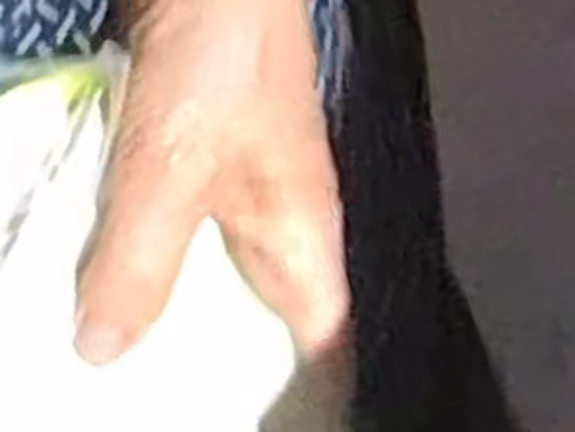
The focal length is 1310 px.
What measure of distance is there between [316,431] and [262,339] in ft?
0.096

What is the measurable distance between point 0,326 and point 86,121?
0.196 ft

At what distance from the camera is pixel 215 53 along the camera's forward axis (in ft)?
1.077

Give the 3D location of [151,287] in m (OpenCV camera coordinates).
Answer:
(-0.034, 0.018, 0.331)

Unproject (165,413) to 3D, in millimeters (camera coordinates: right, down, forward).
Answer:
(-32, 53, 348)

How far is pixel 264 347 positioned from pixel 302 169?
0.160ft

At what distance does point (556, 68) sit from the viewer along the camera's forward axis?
50.19 inches

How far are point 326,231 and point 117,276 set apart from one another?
0.057 meters

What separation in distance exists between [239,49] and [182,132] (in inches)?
1.03

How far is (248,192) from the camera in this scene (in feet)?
1.118

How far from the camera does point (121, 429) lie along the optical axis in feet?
1.138

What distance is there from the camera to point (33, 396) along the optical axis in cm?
34.6

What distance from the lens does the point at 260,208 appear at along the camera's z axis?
34.1 cm

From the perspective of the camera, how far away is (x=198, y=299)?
354 mm

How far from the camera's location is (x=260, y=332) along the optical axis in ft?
1.158

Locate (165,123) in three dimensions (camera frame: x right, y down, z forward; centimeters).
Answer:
(-3.0, -2.3, 32.2)

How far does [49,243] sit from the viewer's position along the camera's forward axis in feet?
1.140

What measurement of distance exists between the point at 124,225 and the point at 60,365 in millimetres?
48
